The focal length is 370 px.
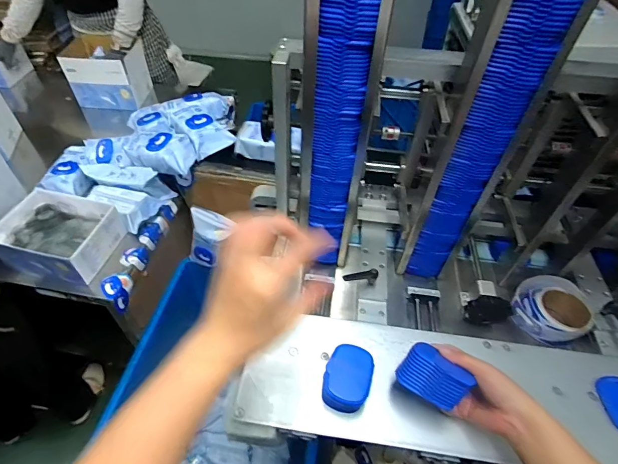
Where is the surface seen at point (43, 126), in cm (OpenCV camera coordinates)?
(-125.8, -50.0, 171.0)

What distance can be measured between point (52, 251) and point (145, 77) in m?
0.92

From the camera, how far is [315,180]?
0.60 meters

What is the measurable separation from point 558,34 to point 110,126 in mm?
1555

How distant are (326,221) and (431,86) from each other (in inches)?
10.88

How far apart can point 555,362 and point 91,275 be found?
3.249 feet

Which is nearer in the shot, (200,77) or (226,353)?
(226,353)

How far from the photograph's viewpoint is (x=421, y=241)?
67.2 cm

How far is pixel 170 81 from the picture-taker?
1.68 m

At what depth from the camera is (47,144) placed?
1732 millimetres

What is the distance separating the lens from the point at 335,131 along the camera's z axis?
0.53m

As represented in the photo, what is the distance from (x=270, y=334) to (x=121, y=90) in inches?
56.34

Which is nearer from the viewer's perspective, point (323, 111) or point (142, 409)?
point (142, 409)

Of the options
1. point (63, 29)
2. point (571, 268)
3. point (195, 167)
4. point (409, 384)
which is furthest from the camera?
point (63, 29)

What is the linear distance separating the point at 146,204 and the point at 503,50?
0.94 m

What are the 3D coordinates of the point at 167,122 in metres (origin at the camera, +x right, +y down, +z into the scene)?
(-0.444, -0.342, 1.147)

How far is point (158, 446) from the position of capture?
0.944 feet

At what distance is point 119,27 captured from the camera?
4.589ft

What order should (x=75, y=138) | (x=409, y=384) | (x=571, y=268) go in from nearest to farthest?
(x=409, y=384), (x=571, y=268), (x=75, y=138)

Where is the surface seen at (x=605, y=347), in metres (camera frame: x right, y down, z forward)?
(0.481, 0.188, 0.623)

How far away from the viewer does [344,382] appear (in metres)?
0.51

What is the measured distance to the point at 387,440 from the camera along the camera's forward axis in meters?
0.52

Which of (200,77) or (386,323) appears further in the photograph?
(200,77)
